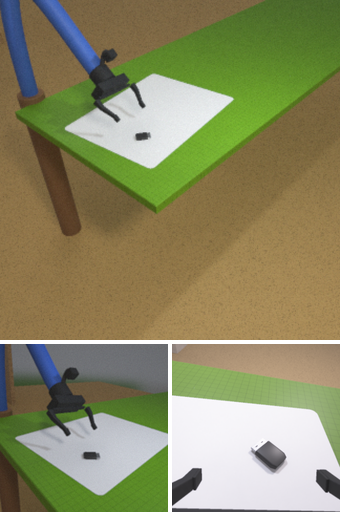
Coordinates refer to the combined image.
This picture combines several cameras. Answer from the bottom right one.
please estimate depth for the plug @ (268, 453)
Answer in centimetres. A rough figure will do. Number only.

22

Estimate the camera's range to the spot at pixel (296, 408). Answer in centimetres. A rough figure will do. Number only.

31

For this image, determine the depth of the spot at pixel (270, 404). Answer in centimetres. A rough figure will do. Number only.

31

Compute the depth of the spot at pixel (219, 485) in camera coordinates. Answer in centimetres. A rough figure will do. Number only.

19

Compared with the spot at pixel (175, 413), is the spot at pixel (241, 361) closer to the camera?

No

